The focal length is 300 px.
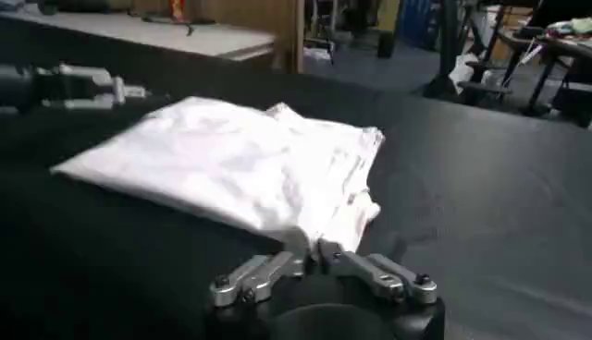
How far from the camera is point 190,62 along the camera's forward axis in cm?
74.8

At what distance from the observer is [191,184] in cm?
27.3

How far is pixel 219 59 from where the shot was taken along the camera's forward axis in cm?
78.5

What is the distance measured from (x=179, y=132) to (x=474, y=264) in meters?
0.326

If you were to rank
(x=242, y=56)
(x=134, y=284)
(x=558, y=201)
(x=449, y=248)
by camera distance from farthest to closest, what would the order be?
(x=242, y=56) → (x=558, y=201) → (x=449, y=248) → (x=134, y=284)

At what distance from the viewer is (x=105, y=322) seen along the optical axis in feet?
0.602

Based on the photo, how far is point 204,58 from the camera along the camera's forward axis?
2.577 ft

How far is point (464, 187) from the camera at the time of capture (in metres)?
0.335

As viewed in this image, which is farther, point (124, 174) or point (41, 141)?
point (41, 141)

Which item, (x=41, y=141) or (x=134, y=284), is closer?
(x=134, y=284)

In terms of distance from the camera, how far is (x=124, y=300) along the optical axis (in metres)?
0.197

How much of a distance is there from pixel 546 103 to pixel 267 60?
10.432 ft

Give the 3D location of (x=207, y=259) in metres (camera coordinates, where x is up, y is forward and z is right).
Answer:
(-0.065, 0.230, -0.069)

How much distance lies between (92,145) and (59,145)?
0.126 ft

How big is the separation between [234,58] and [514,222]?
94.6 cm

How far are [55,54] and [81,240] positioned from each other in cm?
73.7

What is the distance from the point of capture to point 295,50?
3.955 feet

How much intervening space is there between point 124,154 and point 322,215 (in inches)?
8.48

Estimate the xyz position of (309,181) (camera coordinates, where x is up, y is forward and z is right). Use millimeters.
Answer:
(-7, 287, 11)

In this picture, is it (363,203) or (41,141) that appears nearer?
(363,203)

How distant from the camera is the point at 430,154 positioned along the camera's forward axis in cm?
39.7

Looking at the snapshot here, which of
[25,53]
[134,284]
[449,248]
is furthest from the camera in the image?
[25,53]

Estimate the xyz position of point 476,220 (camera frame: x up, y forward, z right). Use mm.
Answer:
(-45, 287, 172)
